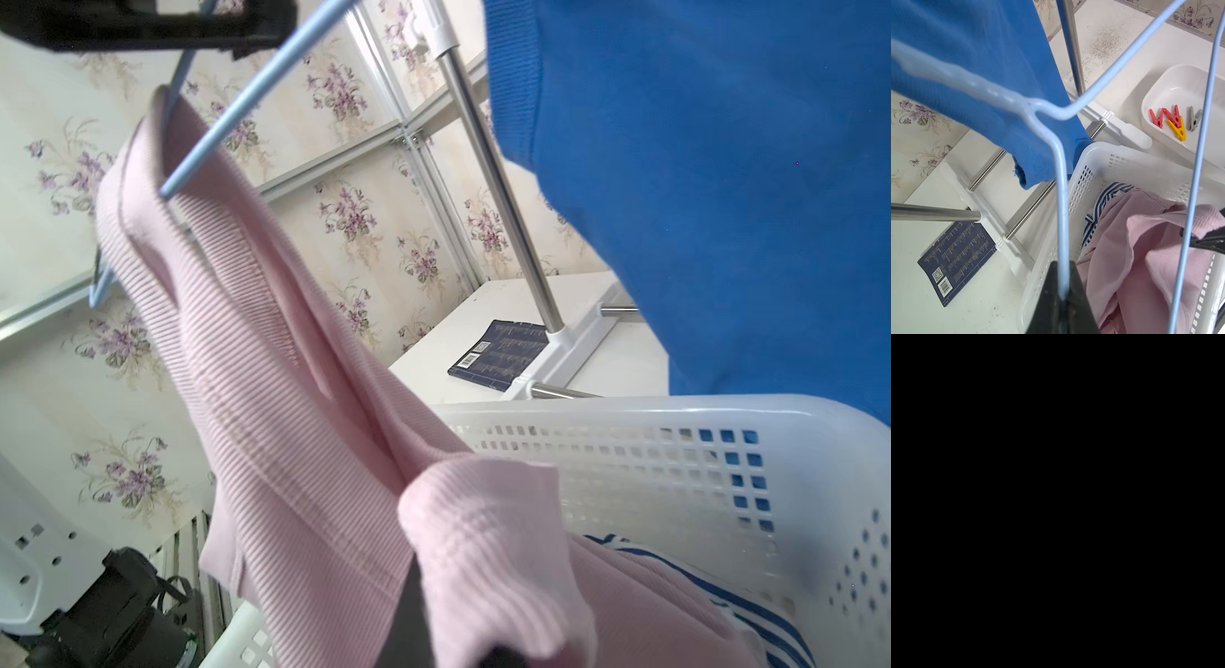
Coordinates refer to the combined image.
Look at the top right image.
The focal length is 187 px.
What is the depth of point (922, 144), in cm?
53.3
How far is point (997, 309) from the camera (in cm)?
42.3
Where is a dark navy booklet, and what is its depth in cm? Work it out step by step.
Location: (957, 257)
Edge pixels: (936, 241), (973, 276)
Span in pixels = √((973 - 936)² + (276 - 241)²) = 51 px
Real span ≈ 13.2 cm
Distance from the camera = focal length × real span / span in pixels = 187 × 13.2 / 51 = 48.4 cm
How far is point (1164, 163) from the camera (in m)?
0.32
